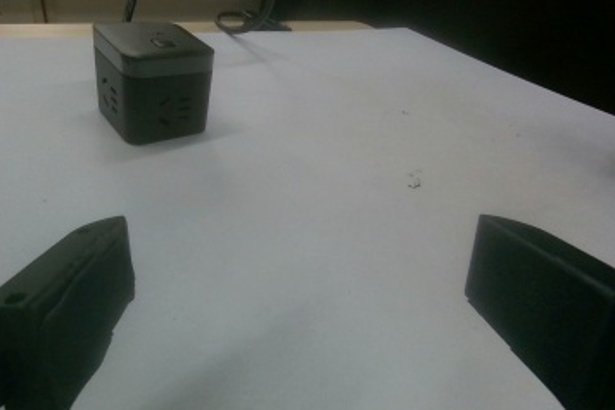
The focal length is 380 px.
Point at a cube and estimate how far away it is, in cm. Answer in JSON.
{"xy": [152, 80], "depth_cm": 21.6}
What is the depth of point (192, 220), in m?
0.196
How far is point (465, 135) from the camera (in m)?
0.356
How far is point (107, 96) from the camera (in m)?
0.238
